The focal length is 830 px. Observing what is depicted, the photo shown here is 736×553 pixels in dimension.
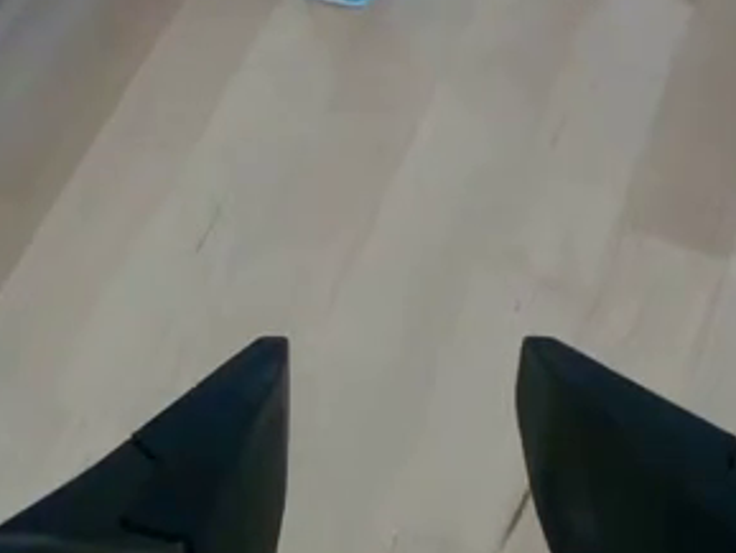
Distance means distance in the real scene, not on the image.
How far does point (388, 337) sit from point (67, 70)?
0.214 m

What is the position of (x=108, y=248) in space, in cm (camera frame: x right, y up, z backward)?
(-11.7, 1.3, -36.5)

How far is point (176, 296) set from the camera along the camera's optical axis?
13.96 inches

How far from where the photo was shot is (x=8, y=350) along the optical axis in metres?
0.351

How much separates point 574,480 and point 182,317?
0.934 ft

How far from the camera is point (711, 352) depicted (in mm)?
329

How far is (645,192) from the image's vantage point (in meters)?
0.356

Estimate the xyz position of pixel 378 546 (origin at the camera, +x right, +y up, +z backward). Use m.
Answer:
(0.003, -0.100, -0.312)

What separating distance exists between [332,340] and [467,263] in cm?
6.5

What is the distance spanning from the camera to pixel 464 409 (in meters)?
0.328

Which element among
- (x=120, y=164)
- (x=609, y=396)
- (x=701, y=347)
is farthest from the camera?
(x=120, y=164)

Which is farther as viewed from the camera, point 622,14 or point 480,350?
point 622,14

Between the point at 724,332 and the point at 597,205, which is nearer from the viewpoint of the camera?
the point at 724,332

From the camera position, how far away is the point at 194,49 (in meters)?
0.402

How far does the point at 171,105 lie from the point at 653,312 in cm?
23.6

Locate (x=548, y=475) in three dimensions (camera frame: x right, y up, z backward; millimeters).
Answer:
(20, -22, -92)

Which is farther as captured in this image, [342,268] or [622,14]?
[622,14]

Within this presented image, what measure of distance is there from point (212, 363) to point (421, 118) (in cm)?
14.5

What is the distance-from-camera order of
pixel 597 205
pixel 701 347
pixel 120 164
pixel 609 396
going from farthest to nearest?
pixel 120 164 → pixel 597 205 → pixel 701 347 → pixel 609 396

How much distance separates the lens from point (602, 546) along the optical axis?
0.080m

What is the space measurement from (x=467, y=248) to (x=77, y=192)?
181 mm

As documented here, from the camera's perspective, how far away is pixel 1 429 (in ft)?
1.109

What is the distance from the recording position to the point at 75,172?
381 millimetres
